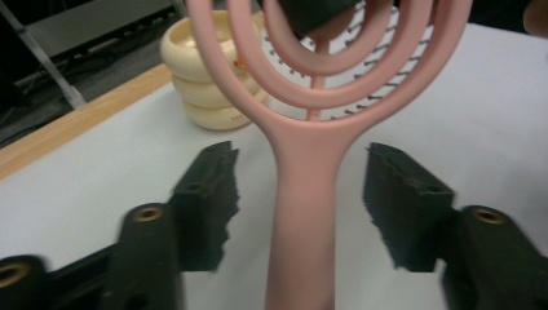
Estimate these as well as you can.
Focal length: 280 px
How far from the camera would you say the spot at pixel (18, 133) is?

Maybe 137.2 cm.

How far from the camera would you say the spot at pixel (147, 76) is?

Maybe 45.7 cm.

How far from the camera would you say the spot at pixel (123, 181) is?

Maybe 29.1 cm.

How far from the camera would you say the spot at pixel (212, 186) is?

Maybe 7.8 cm.

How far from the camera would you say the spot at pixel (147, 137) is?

Maybe 33.1 cm.

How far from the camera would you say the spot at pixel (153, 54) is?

Maybe 181.6 cm.

